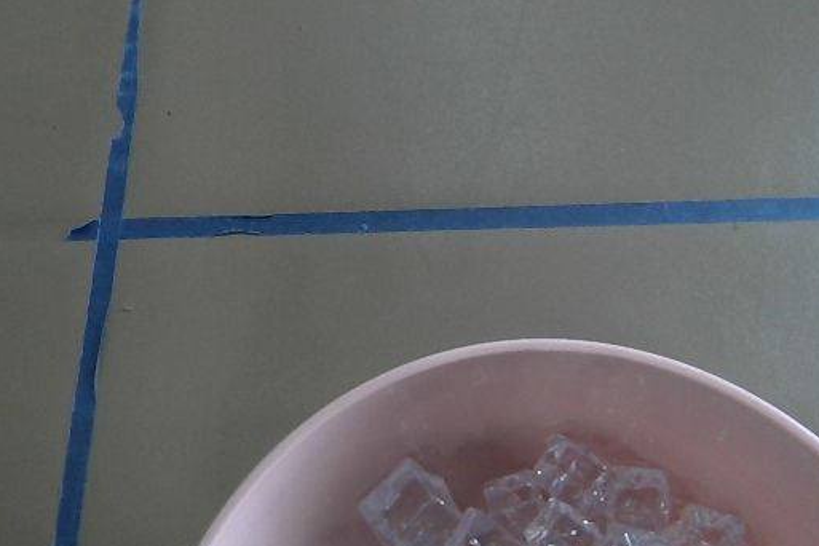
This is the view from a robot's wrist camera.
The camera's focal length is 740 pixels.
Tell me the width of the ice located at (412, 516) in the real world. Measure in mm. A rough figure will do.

28 millimetres.

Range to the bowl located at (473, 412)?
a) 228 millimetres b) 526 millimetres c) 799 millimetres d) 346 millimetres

a

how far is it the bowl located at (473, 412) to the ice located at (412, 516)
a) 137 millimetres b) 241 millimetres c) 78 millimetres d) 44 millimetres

d

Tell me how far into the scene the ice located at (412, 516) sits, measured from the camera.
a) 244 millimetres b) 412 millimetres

a

